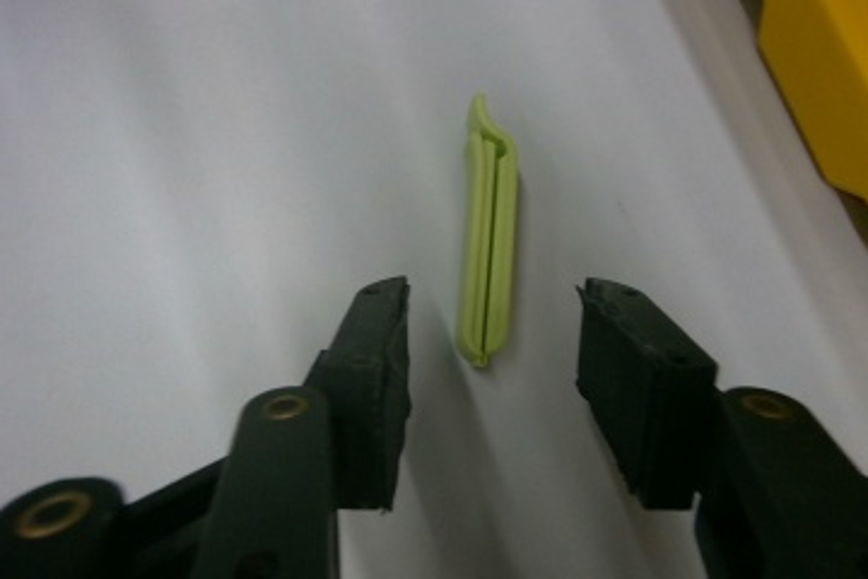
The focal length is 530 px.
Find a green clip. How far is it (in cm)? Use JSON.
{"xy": [488, 230], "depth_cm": 12.5}
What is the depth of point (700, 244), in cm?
14.5
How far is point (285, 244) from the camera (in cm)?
12.8
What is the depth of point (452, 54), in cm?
14.7
